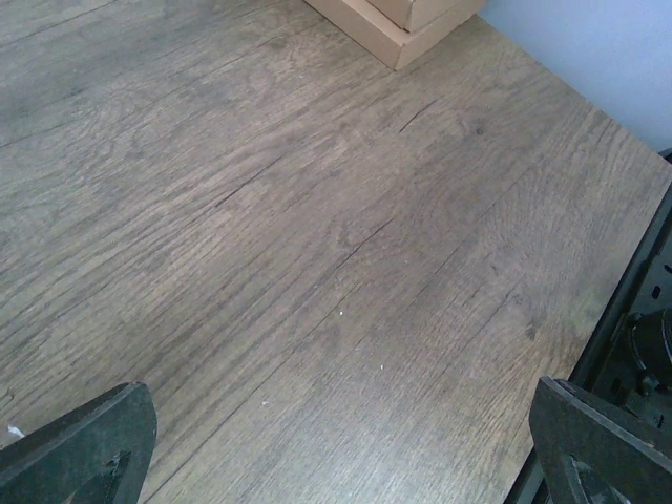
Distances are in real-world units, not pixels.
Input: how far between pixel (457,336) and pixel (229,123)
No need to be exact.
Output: Around 26 centimetres, point to point.
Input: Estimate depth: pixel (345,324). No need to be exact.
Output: The depth is 31 centimetres.
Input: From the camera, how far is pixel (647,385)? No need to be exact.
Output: Roughly 32 centimetres.
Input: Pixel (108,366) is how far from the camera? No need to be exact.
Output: Maybe 26 centimetres.
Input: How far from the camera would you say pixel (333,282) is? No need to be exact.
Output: Approximately 32 centimetres.
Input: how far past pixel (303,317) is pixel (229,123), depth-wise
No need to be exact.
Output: 6 centimetres farther.
